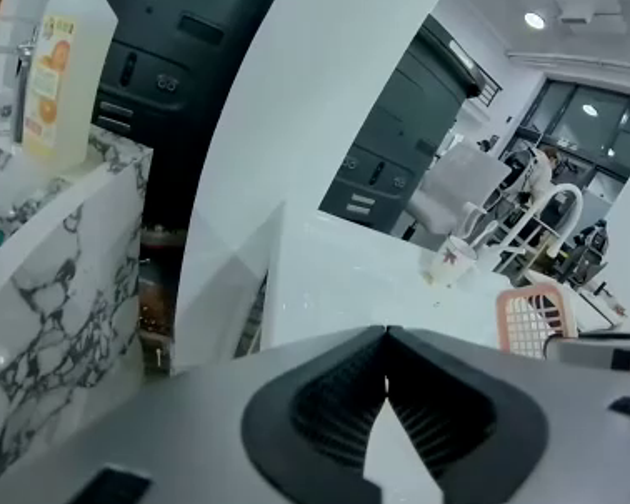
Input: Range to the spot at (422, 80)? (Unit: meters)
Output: Around 0.594 m.
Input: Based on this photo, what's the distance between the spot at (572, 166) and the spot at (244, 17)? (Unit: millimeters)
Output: Around 6362 mm.
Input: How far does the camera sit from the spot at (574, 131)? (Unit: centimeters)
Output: Around 325.4 cm.
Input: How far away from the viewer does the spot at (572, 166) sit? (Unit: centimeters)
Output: Around 333.9 cm.
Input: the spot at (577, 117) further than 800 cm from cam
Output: No.
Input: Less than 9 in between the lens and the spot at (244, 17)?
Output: No.
